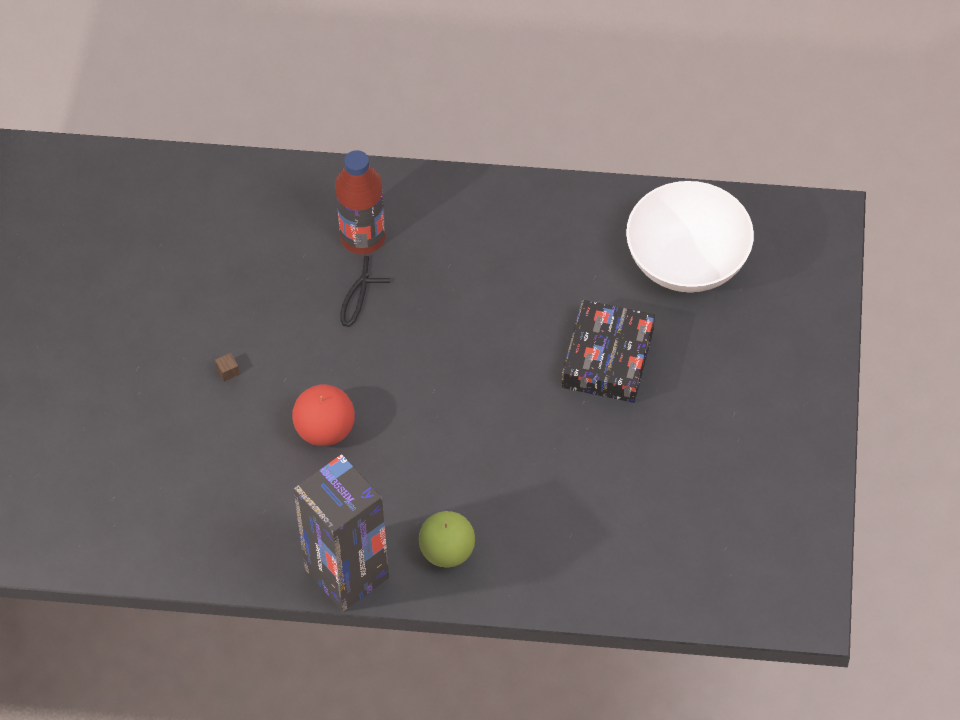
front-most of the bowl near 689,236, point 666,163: The bowl near 689,236
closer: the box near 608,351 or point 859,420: The box near 608,351
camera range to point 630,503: 3.49 metres
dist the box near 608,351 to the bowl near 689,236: 0.22 metres
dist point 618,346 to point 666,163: 1.19 metres
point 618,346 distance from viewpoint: 3.57 metres
